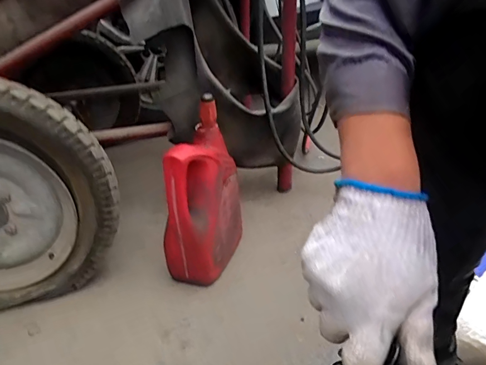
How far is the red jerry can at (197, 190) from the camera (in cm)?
79.6
